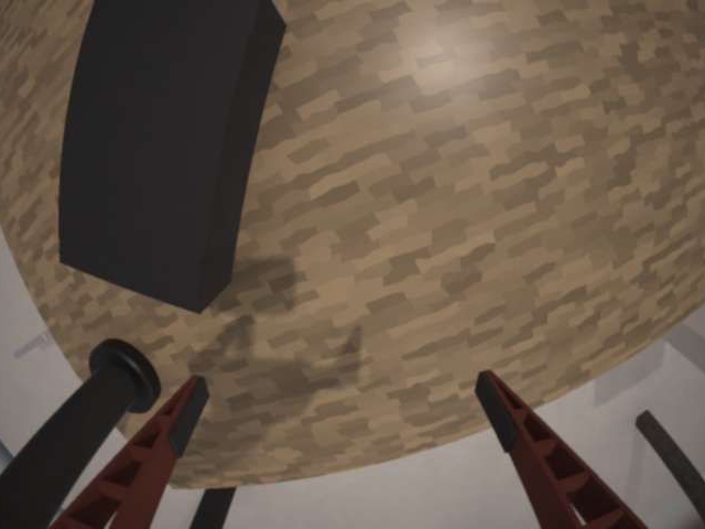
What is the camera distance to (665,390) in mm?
1331

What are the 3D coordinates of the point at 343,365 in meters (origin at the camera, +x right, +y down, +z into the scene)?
(-0.008, 0.087, 0.281)

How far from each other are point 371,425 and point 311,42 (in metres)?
0.336

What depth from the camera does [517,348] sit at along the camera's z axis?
27.4 centimetres

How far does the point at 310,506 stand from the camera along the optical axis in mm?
1589

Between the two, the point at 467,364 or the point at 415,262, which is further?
the point at 467,364

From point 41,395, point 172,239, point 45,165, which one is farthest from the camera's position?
point 41,395

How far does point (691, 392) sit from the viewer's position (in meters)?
1.358

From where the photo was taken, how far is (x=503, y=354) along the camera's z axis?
276 millimetres

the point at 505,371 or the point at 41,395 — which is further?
the point at 41,395

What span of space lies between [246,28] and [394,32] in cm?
10.8

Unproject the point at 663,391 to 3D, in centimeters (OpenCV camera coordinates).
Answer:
(192.6, 77.3, 133.3)

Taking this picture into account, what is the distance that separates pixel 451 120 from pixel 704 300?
0.407 metres

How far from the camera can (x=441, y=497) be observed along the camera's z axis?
5.062 ft

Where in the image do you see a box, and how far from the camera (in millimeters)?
[164, 142], 167 millimeters

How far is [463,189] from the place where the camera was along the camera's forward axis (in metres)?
0.233

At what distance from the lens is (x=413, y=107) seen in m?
0.215

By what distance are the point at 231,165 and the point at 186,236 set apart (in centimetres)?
5.1
